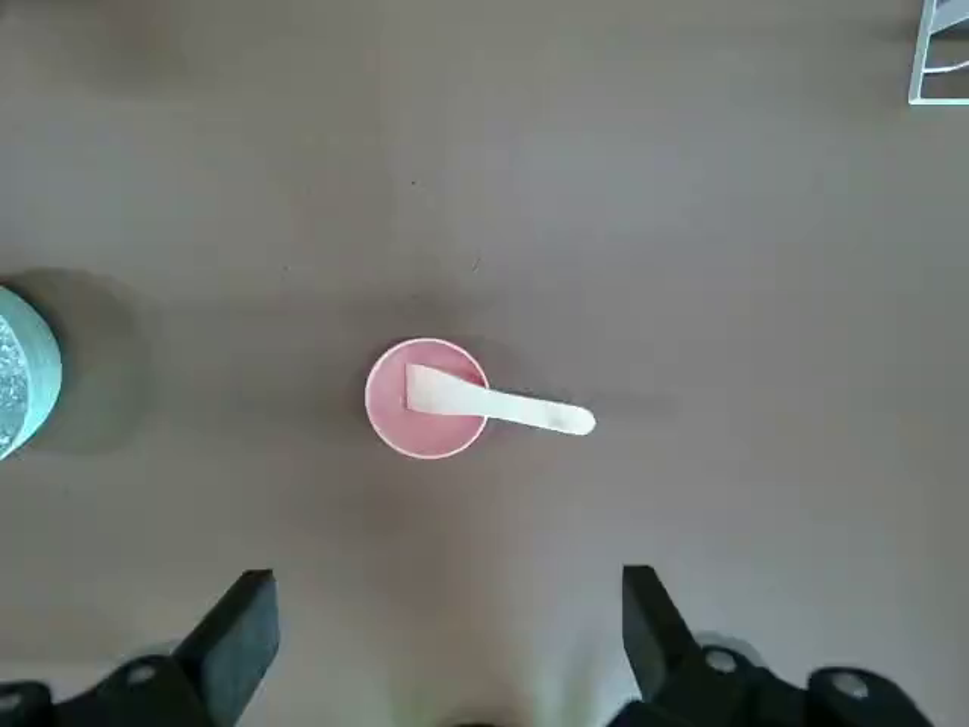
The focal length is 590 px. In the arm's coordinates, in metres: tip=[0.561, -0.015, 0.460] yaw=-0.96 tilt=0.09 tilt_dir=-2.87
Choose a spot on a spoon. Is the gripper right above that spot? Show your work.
Spoon: at (435, 393)
Where the gripper would land: (493, 329)
Error right in the image ~ -0.060 m
Error up in the image ~ -0.061 m
Image right, in the arm's axes = (cos(yaw), sin(yaw)) = (cos(-0.96), sin(-0.96)) = (0.574, -0.819)
Image up, in the arm's axes = (-sin(yaw), cos(yaw)) = (0.819, 0.574)
Move = error right * image right + error up * image up = -0.060 * (0.574, -0.819) + (-0.061) * (0.819, 0.574) = (-0.084, 0.014) m
Target = tip + move = (0.561, -0.015) + (-0.084, 0.014) = (0.477, -0.001) m
Distance to move = sqrt((-0.084)**2 + 0.014**2) = 0.085 m
Lined up (within 0.02 m)? 0.085 >= 0.02, so no
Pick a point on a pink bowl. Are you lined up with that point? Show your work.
Pink bowl: at (418, 435)
Where the gripper would land: (493, 329)
Error right in the image ~ -0.076 m
Error up in the image ~ -0.102 m
Image right, in the arm's axes = (cos(yaw), sin(yaw)) = (cos(-0.96), sin(-0.96)) = (0.574, -0.819)
Image up, in the arm's axes = (-sin(yaw), cos(yaw)) = (0.819, 0.574)
Move = error right * image right + error up * image up = -0.076 * (0.574, -0.819) + (-0.102) * (0.819, 0.574) = (-0.127, 0.004) m
Target = tip + move = (0.561, -0.015) + (-0.127, 0.004) = (0.434, -0.011) m
Distance to move = sqrt((-0.127)**2 + 0.004**2) = 0.127 m
Lined up (within 0.02 m)? 0.127 >= 0.02, so no
